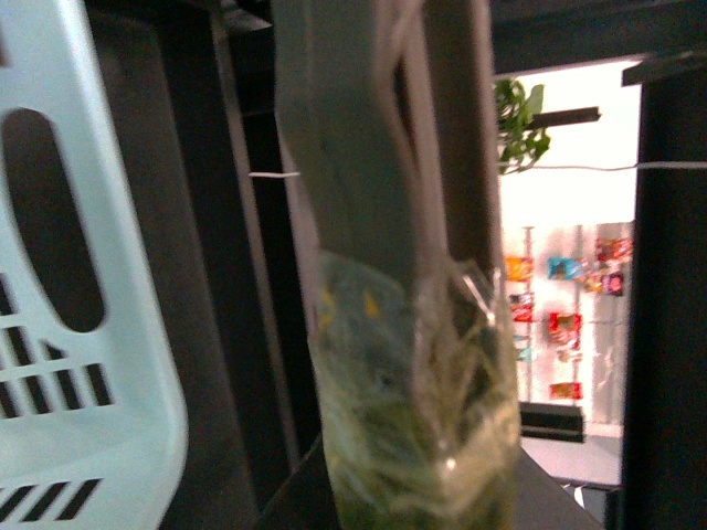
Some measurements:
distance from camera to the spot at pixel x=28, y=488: 208 mm
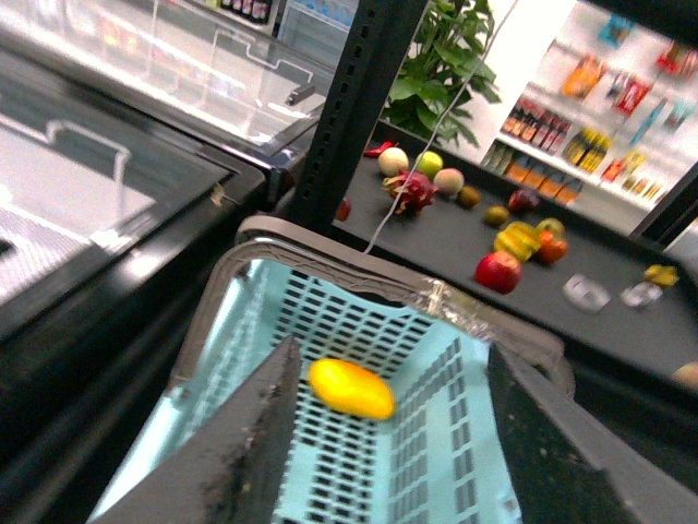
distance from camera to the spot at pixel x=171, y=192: 565 mm
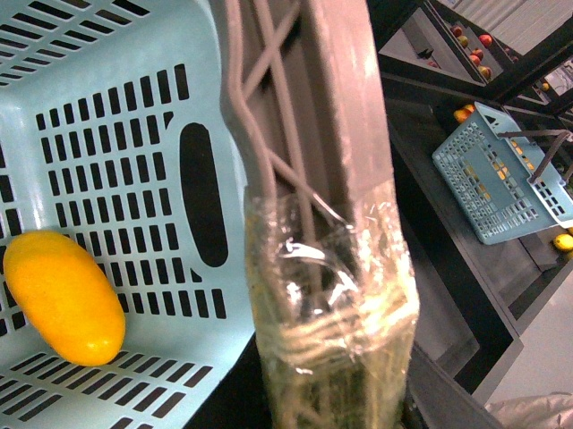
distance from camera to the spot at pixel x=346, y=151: 62 mm
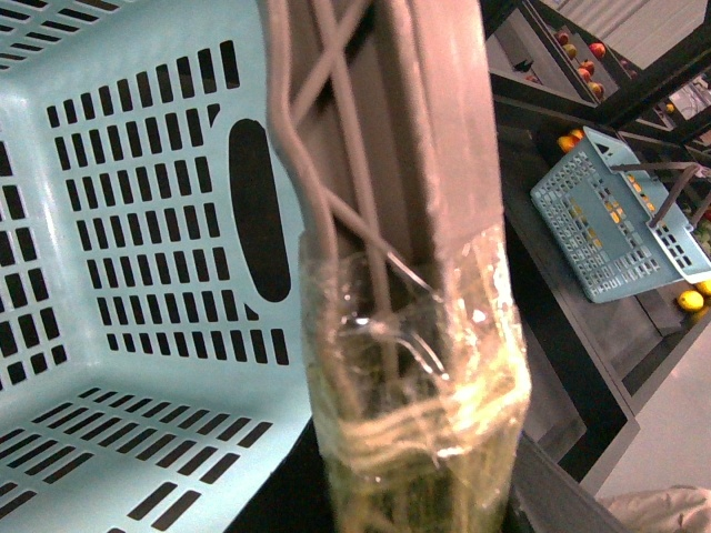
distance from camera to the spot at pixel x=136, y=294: 295 mm
